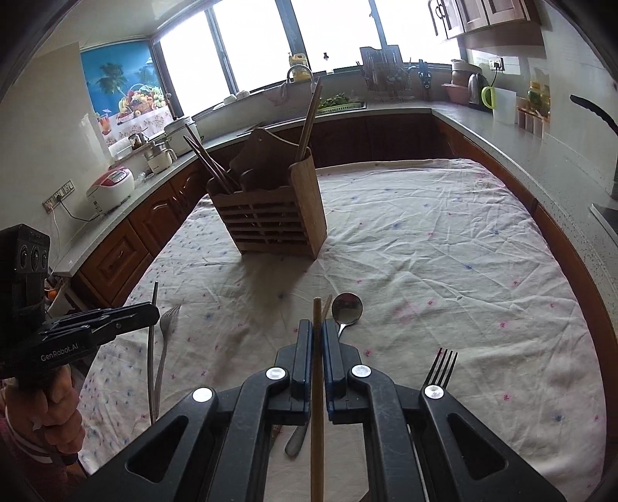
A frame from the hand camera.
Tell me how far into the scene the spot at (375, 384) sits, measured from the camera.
Approx. 6.9 cm.

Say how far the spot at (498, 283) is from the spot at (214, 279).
Approx. 41.0 cm.

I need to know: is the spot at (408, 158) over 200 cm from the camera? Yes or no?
No.

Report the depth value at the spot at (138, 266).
Approx. 95.3 cm.

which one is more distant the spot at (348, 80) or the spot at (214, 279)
The spot at (348, 80).

